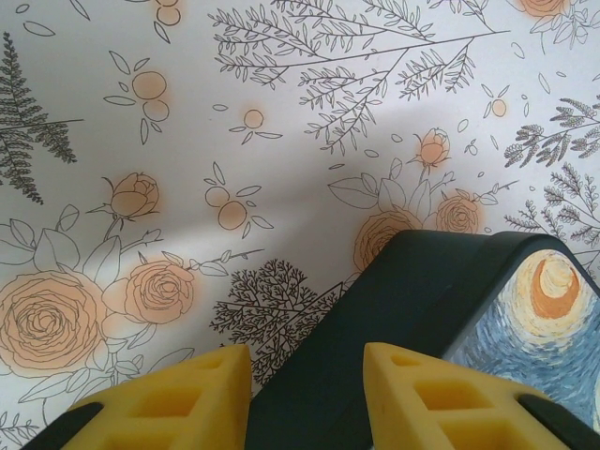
Query: How far from the camera would you say the surface at (x=471, y=270) is, in m?
Result: 0.114
Query: Depth check: is the surface at (x=383, y=184) in front of the surface at (x=217, y=71) from the camera's point of view?
Result: Nope.
Query: Estimate depth: the surface at (x=74, y=248). Use m.
Result: 0.140
Query: Which one is closer to the lens, the surface at (x=60, y=356) or the surface at (x=475, y=113), in this image?
Result: surface at (x=60, y=356)
Query: Work out how far the surface at (x=78, y=282) is from the camera's viewpoint. Use m.
Result: 0.141
